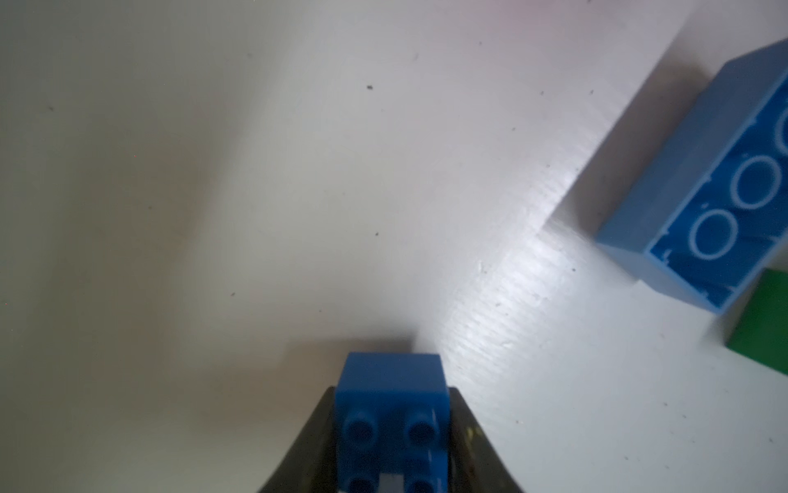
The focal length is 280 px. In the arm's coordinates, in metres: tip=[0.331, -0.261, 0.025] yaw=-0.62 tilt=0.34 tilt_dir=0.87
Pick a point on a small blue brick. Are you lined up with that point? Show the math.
Small blue brick: at (391, 410)
Going straight down, the gripper lands at: (393, 401)
Gap right in the picture ≈ -0.001 m
Gap up in the picture ≈ 0.012 m (measured in the arm's xy plane; from this camera angle, the point appears below the landing spot)
Picture right, in the arm's axes = (cos(yaw), sin(yaw)) = (cos(-0.62), sin(-0.62)) = (0.814, -0.581)
Picture up, in the arm's axes = (-sin(yaw), cos(yaw)) = (0.581, 0.814)
Move = gap right * picture right + gap up * picture up = -0.001 * (0.814, -0.581) + 0.012 * (0.581, 0.814) = (0.006, 0.010) m
New position = tip + move = (0.331, -0.261) + (0.006, 0.010) = (0.337, -0.251) m
Length of the move = sqrt(0.006^2 + 0.010^2) = 0.012 m
Lined up (within 0.02 m)? 0.012 < 0.02, so yes
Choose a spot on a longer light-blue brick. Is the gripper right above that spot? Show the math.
Longer light-blue brick: at (691, 179)
Going straight down, the gripper lands at: (393, 401)
Gap right in the picture ≈ 0.080 m
Gap up in the picture ≈ 0.068 m
Picture right, in the arm's axes = (cos(yaw), sin(yaw)) = (cos(-0.62), sin(-0.62)) = (0.814, -0.581)
Picture up, in the arm's axes = (-sin(yaw), cos(yaw)) = (0.581, 0.814)
Move = gap right * picture right + gap up * picture up = 0.080 * (0.814, -0.581) + 0.068 * (0.581, 0.814) = (0.105, 0.009) m
New position = tip + move = (0.331, -0.261) + (0.105, 0.009) = (0.436, -0.252) m
Length of the move = sqrt(0.105^2 + 0.009^2) = 0.105 m
Lined up (within 0.02 m)? 0.105 >= 0.02, so no
